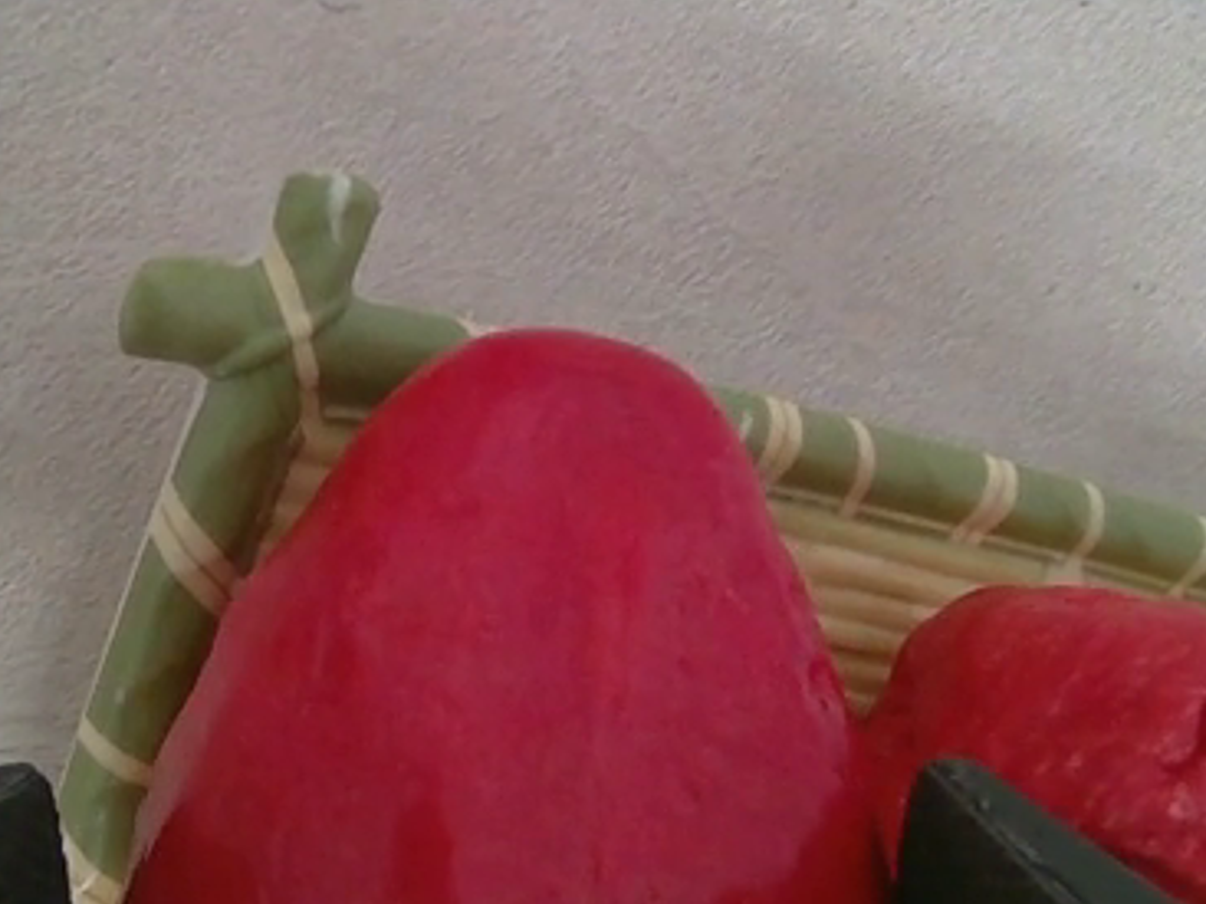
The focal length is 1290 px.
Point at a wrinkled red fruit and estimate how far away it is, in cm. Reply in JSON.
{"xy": [510, 885], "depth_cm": 6.8}
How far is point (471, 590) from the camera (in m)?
0.076
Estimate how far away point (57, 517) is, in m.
0.128
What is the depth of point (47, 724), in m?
0.127
